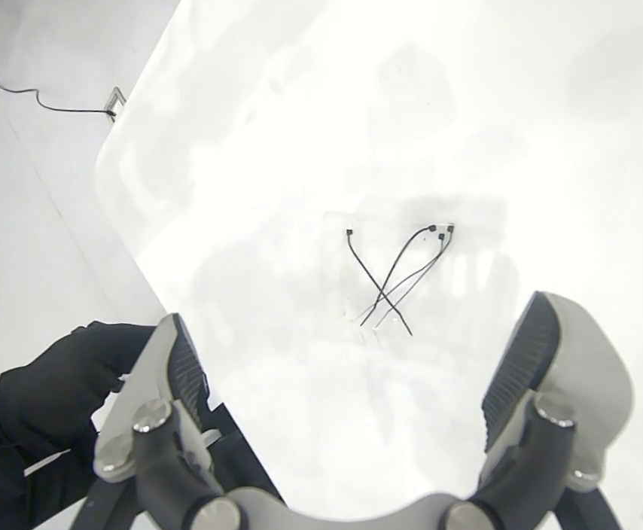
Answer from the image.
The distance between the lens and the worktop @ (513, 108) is 8.2 inches.
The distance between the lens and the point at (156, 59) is 13.5 inches.
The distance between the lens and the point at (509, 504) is 2.1 inches.
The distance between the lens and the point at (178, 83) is 13.1 inches.
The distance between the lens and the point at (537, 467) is 2.2 inches.
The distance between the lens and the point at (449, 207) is 9.0 inches.
